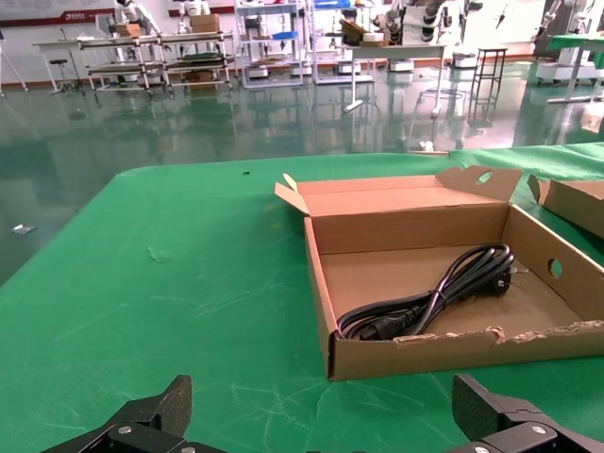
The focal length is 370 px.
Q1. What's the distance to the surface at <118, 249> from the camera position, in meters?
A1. The camera is 0.48 meters from the surface at <118, 249>.

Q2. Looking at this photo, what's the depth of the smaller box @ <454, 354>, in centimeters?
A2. Its depth is about 28 centimeters.

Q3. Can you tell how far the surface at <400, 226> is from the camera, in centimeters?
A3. It's about 43 centimeters away.

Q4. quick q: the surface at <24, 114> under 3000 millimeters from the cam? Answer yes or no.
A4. No.

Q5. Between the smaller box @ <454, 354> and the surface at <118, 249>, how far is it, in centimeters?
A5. I get 41 centimeters.

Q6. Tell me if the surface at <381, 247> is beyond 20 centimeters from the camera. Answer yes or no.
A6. Yes.

